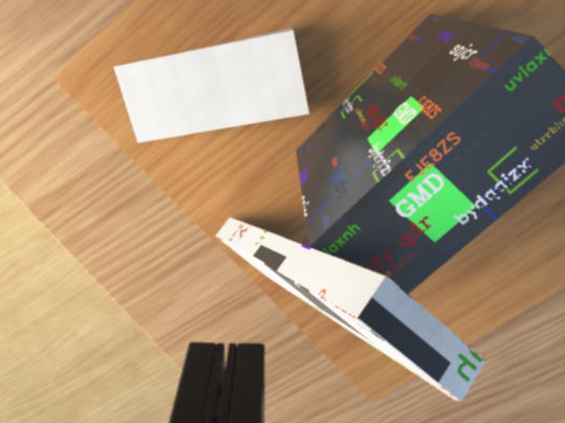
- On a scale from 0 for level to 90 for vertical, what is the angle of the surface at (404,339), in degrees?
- ~27°
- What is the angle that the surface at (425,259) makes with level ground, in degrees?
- ~0°
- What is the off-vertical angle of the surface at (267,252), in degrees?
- ~0°
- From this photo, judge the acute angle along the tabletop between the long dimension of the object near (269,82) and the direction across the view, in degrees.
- ~11°
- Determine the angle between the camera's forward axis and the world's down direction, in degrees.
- ~25°
